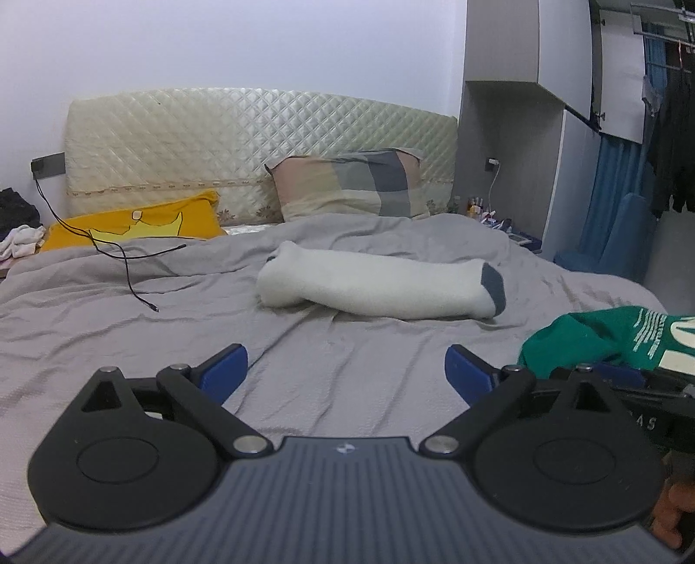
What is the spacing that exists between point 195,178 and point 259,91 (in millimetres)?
430

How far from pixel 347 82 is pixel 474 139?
837mm

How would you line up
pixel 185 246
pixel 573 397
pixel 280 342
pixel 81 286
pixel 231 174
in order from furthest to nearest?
pixel 231 174
pixel 185 246
pixel 81 286
pixel 280 342
pixel 573 397

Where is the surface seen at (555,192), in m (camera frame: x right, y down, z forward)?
(1.166, -0.462, 1.535)

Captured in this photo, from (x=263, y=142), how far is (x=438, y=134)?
89.6 centimetres

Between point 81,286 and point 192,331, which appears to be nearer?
point 192,331

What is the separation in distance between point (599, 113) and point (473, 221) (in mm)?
1604

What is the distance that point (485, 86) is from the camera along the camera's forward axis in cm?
147.3

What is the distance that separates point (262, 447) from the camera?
0.059 meters

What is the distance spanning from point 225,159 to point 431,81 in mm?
1176

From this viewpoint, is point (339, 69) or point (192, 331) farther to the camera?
point (339, 69)

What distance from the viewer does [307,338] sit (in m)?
0.481

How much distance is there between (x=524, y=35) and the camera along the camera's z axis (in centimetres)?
109.2

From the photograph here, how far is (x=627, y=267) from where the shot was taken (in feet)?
4.595

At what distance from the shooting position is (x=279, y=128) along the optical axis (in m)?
1.200

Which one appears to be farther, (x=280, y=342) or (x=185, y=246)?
(x=185, y=246)

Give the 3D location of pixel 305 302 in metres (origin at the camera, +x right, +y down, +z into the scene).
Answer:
(-0.082, 0.053, 0.603)

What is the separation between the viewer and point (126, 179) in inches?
38.61

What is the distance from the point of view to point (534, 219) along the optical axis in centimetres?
166.2

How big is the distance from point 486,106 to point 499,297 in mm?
1547

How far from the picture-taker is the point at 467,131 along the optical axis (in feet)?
5.392

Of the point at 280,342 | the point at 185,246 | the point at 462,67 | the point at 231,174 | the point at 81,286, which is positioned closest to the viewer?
the point at 280,342

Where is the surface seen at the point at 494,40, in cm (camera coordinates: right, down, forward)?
(75.9, -122.3, 125.1)
